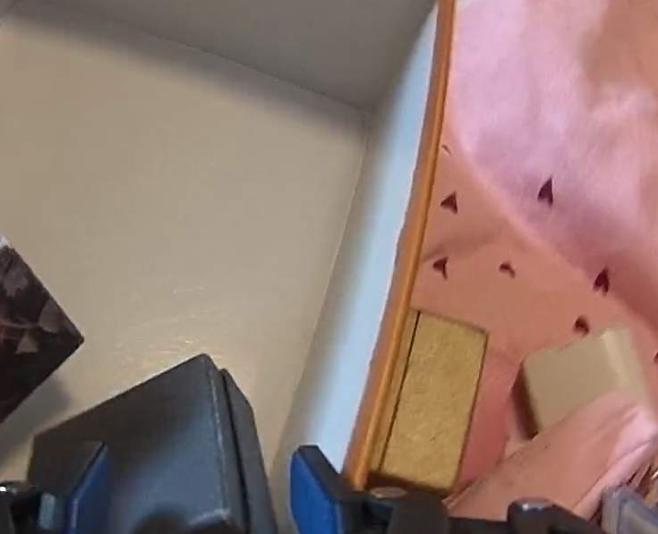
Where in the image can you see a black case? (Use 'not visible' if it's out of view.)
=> (162, 478)
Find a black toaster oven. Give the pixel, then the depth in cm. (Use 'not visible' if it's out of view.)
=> not visible
